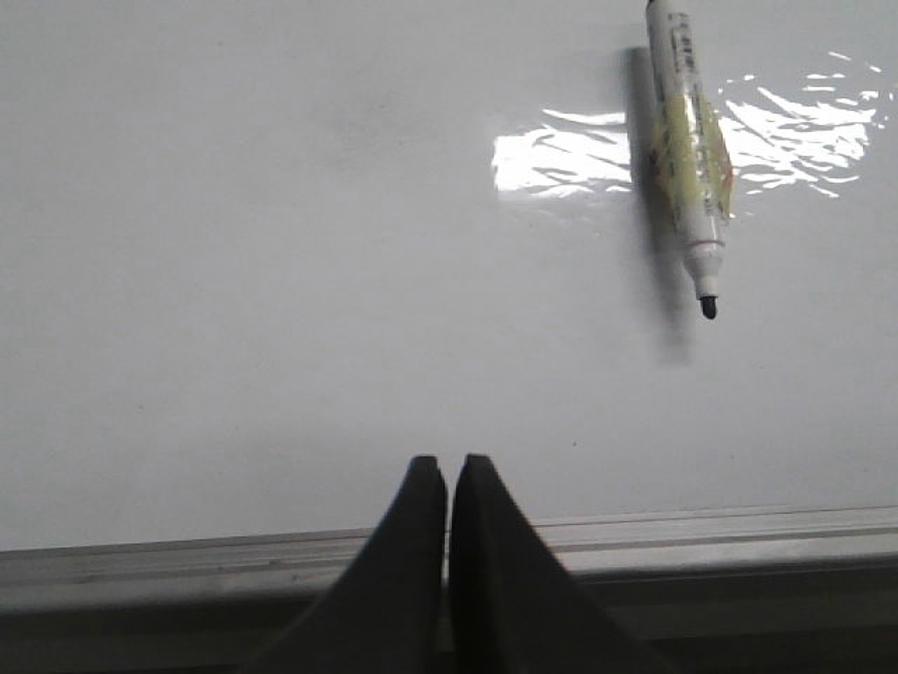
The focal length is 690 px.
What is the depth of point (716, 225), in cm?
23.7
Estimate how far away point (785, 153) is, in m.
0.271
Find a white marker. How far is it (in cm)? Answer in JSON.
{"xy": [693, 160], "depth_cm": 24.1}
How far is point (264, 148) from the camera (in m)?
0.271
